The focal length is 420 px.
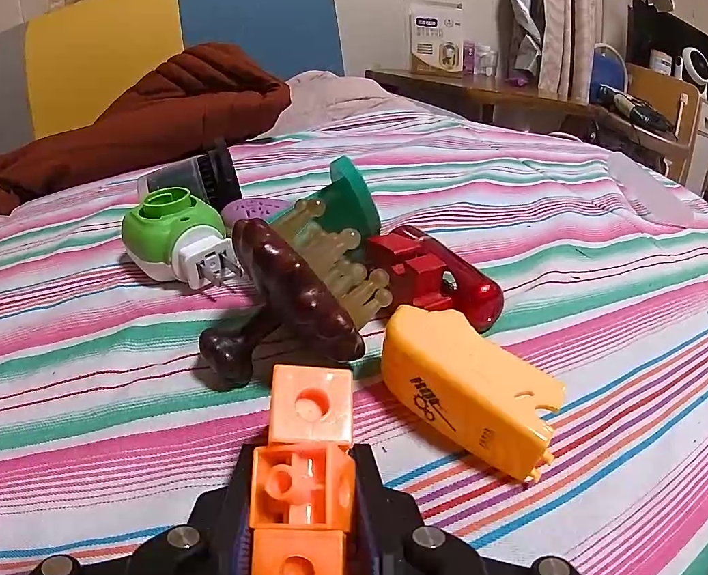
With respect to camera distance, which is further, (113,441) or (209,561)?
(113,441)

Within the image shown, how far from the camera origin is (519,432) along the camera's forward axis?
0.11 metres

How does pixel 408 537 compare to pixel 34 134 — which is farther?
pixel 34 134

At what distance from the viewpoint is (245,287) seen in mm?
206

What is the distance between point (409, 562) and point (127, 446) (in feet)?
0.34

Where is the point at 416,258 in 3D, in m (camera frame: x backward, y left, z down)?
(-0.175, -0.026, -0.012)

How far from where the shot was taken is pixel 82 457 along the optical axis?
11.3 cm

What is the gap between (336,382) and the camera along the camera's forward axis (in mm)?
101

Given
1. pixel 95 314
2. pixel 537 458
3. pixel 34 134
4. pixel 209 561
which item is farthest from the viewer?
pixel 34 134

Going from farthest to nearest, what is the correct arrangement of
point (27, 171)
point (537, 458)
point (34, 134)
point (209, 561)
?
point (34, 134), point (27, 171), point (537, 458), point (209, 561)

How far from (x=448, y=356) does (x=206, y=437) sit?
0.275 feet

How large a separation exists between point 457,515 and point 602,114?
5.773 feet

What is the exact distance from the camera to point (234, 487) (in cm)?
8.4

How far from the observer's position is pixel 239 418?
135mm

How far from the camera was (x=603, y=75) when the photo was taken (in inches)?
57.16

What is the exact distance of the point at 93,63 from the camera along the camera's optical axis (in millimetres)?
720

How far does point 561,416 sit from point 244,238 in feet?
0.43

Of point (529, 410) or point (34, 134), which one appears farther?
point (34, 134)

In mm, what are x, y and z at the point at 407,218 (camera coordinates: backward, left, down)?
(-283, -37, -48)

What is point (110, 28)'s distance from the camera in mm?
709

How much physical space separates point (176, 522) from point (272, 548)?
4.3cm

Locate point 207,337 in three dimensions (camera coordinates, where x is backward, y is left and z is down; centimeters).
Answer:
(-14.4, 5.3, 1.8)

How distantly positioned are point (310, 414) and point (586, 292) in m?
0.19
